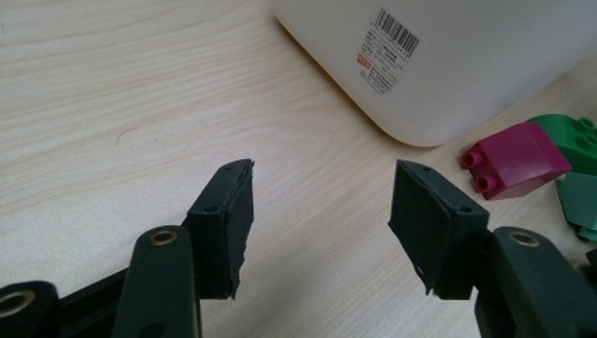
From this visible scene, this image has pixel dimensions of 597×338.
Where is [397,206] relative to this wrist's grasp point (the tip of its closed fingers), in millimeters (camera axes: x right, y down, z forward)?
(22, 6, -14)

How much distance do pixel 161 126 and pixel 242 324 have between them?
0.104 m

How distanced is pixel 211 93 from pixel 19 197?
100 millimetres

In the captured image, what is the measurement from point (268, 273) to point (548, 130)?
202 mm

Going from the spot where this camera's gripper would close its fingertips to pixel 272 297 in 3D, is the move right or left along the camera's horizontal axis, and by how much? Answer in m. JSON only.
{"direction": "left", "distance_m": 0.021}

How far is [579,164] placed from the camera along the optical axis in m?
0.187

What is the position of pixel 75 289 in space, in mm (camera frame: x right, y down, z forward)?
(-82, 45, 111)

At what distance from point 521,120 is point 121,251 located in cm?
26.6

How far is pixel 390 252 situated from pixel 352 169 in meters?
0.047

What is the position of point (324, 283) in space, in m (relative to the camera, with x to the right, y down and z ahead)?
(0.012, 0.049, 0.129)

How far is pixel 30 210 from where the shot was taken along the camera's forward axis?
4.83 inches

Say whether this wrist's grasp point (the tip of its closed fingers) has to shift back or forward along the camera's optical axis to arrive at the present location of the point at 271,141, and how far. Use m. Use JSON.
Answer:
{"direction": "forward", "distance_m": 0.053}

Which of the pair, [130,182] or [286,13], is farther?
[286,13]

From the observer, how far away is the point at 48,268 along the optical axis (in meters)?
0.113

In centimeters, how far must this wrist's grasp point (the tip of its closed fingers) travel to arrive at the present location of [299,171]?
4.7

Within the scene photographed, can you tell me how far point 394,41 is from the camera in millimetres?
137

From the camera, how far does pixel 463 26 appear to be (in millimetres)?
115

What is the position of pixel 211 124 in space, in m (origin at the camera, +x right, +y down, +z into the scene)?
(-0.046, -0.023, 0.164)

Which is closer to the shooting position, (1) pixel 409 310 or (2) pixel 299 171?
(1) pixel 409 310

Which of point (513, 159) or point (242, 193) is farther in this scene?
point (513, 159)

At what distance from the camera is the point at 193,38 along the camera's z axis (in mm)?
199

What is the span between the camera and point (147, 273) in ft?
0.188

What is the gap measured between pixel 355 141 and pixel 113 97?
134mm

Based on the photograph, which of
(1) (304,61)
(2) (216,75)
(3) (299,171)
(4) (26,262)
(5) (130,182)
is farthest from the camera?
(1) (304,61)

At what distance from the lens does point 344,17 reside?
15.6 centimetres

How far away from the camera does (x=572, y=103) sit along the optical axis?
0.251 m

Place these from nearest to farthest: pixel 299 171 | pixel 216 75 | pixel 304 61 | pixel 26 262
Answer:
pixel 26 262 < pixel 299 171 < pixel 216 75 < pixel 304 61
